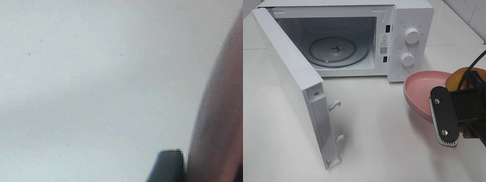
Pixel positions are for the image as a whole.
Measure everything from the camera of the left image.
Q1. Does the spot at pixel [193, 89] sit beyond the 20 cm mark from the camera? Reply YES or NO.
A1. YES

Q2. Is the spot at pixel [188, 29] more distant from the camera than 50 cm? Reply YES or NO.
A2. NO

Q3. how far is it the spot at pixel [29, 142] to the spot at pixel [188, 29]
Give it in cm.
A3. 9.6 cm

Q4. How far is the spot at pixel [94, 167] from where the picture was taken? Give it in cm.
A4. 25.9 cm

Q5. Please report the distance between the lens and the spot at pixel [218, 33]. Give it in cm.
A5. 23.2 cm

